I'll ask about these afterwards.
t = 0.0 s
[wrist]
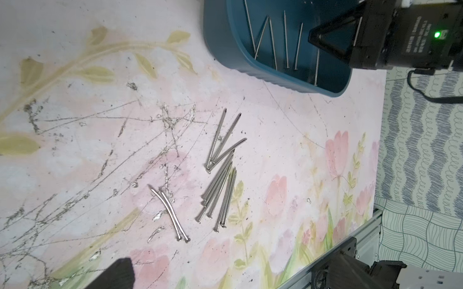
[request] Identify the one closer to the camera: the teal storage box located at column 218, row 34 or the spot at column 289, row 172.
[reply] The teal storage box located at column 218, row 34 is nearer.
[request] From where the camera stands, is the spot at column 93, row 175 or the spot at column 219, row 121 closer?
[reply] The spot at column 93, row 175 is in front.
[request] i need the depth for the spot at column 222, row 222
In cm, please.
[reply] The camera is 28.2cm from the spot at column 222, row 222.
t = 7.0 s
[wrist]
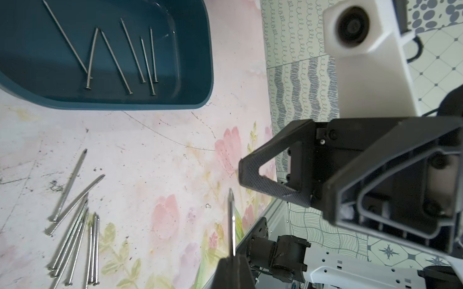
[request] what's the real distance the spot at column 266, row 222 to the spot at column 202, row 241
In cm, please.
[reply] About 27.6cm.
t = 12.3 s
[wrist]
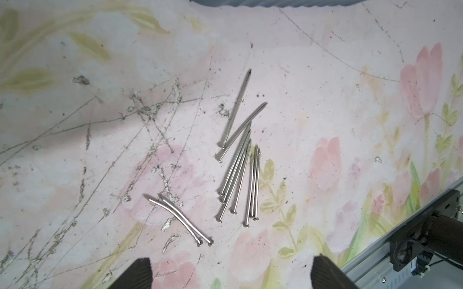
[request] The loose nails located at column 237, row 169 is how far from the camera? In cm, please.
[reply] 21.4cm from the camera.
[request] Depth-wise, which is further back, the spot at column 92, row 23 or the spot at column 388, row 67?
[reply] The spot at column 388, row 67 is the farther one.
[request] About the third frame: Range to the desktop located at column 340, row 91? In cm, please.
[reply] That's 25.3cm.
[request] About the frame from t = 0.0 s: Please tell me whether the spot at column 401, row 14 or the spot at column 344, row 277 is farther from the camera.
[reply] The spot at column 401, row 14 is further.
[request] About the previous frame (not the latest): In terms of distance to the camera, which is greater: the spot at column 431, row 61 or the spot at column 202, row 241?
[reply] The spot at column 431, row 61 lies farther out.
